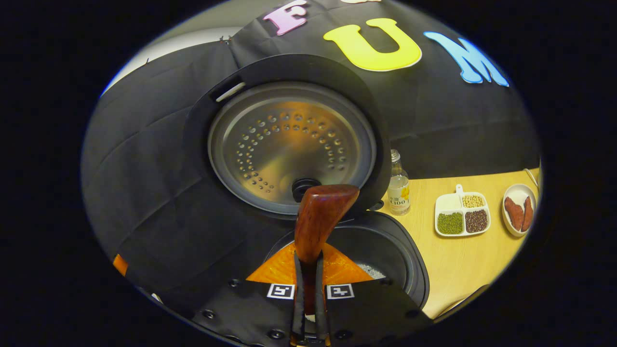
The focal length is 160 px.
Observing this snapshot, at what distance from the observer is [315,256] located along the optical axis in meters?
0.100

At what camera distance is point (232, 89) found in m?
0.103

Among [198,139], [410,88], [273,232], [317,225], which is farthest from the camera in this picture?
[273,232]

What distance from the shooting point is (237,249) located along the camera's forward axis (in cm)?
64.2

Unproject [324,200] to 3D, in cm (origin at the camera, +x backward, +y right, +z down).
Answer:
(-8.1, 0.8, 1.4)

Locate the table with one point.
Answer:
(462, 260)

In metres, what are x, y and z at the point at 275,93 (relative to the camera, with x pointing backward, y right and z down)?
(-0.115, -0.030, -0.083)

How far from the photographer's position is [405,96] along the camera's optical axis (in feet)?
1.335

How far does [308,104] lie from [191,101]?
3.600ft

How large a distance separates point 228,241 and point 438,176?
40.20 inches

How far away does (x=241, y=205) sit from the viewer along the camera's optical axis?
0.219 metres

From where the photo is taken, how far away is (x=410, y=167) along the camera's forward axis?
53.7cm

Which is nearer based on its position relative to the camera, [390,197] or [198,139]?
[198,139]

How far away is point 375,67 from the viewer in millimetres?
382

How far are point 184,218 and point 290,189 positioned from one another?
694 mm

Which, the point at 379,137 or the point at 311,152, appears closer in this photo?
the point at 379,137

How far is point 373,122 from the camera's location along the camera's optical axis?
13.0cm

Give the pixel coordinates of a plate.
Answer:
[519, 196]

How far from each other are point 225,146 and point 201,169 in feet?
0.177

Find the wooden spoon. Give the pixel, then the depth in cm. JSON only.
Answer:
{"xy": [318, 222], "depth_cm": 8.6}

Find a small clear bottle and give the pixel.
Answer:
(399, 183)
